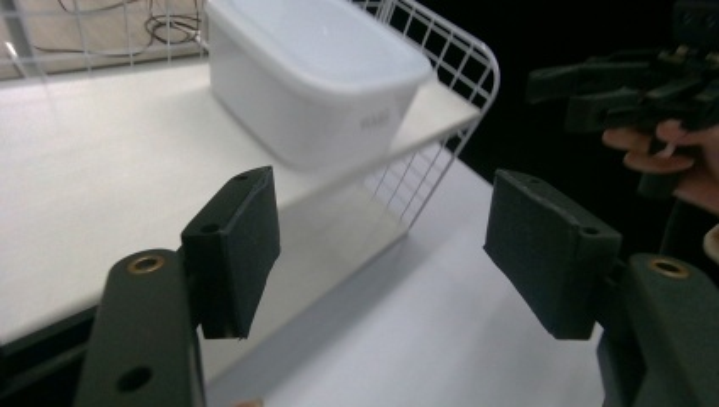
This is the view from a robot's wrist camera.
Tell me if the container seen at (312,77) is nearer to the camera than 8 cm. no
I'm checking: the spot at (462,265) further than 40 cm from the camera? yes
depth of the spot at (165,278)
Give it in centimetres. 6.7 cm
